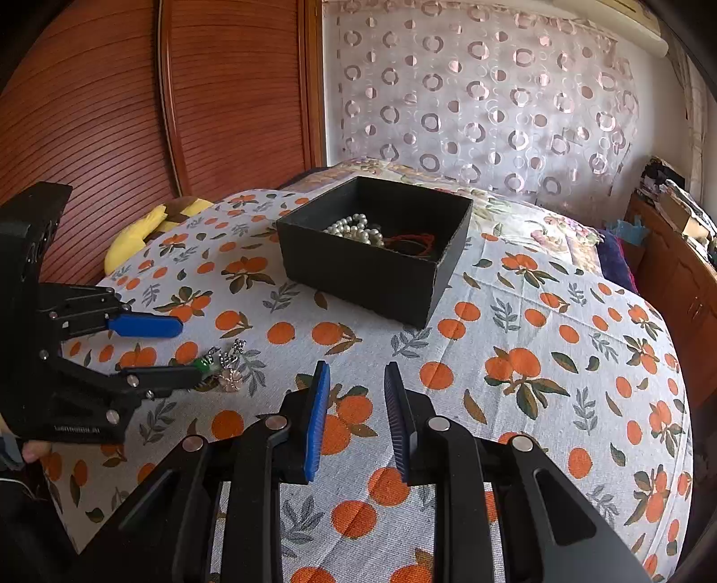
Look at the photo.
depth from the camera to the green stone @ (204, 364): 16 cm.
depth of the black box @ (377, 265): 17 cm.
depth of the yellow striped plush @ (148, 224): 46 cm.
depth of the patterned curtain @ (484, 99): 134 cm.
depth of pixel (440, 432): 7 cm.
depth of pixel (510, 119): 134 cm.
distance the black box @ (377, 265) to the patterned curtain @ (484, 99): 198 cm.
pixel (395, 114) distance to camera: 171 cm.
